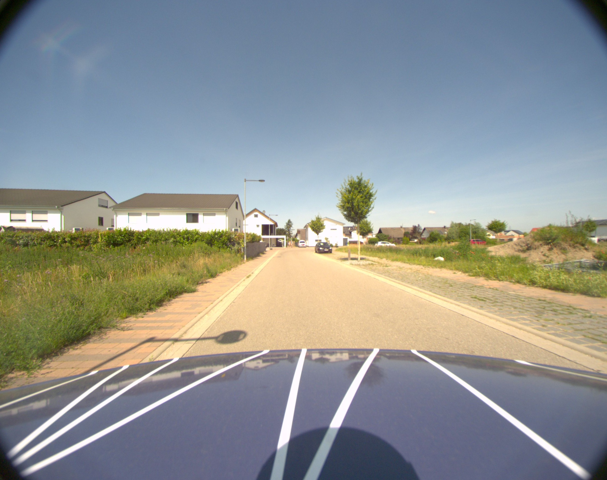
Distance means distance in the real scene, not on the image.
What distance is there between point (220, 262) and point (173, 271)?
3287 millimetres

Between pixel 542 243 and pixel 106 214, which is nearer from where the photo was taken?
pixel 542 243

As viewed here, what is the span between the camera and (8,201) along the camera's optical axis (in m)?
26.1

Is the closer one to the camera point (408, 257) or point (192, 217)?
point (408, 257)

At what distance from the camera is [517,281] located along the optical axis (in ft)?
22.0

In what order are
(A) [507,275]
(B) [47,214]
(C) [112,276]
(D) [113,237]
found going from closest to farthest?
(A) [507,275], (C) [112,276], (D) [113,237], (B) [47,214]

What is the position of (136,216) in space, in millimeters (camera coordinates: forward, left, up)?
(27285, 21507, 3284)

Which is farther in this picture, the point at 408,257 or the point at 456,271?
the point at 408,257

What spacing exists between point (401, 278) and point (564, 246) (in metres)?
9.20

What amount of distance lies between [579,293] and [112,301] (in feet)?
35.5

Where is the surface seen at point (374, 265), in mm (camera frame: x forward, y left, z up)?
(12743, -4145, -1402)

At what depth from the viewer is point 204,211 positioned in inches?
1109

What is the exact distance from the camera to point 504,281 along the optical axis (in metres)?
6.93

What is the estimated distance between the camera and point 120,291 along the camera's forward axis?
568cm

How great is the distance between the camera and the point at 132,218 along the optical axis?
89.3 feet

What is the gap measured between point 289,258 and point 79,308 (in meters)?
16.5

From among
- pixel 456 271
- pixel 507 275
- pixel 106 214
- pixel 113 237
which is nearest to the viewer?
pixel 507 275

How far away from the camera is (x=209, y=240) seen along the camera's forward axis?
16.1m

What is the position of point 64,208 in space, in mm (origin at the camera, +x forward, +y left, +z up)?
(26252, 29565, 4142)

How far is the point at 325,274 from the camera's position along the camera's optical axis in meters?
10.5

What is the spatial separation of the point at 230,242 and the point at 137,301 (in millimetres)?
12224

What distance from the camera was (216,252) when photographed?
13.8 meters

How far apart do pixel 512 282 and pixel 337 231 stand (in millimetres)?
47926
